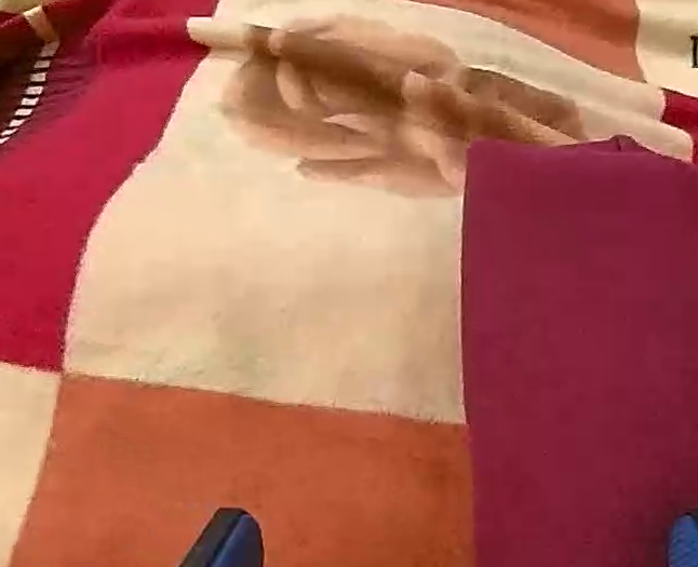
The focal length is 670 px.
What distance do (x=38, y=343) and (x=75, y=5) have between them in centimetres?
24.9

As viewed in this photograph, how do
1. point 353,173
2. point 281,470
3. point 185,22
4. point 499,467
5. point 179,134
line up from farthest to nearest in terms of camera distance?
point 185,22
point 179,134
point 353,173
point 281,470
point 499,467

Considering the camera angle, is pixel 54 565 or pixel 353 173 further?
pixel 353 173

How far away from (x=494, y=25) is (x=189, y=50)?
0.163 meters

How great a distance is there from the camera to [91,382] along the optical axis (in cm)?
18.2

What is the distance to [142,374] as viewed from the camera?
0.599 ft

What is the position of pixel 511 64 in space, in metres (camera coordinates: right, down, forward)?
(0.076, -0.108, 0.305)

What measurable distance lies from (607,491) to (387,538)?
5.6 cm

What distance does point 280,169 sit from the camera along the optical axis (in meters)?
0.232

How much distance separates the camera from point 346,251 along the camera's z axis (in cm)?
19.8

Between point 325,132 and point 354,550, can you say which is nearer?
point 354,550

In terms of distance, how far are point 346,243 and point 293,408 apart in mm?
53

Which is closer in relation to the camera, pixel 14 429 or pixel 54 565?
pixel 54 565

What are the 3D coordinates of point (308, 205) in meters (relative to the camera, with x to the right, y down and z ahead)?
(-0.013, -0.025, 0.212)

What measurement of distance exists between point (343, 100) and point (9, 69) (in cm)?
22.8

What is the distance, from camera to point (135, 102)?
284mm

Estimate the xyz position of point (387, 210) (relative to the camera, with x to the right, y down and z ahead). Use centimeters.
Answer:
(1.2, -2.3, 20.7)

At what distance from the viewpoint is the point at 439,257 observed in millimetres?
195

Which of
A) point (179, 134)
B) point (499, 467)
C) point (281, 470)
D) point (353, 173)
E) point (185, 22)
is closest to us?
point (499, 467)

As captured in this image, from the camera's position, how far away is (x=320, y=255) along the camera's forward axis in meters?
0.198

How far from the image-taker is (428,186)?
222 millimetres

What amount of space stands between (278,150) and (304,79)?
52mm

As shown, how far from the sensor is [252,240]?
0.203 m
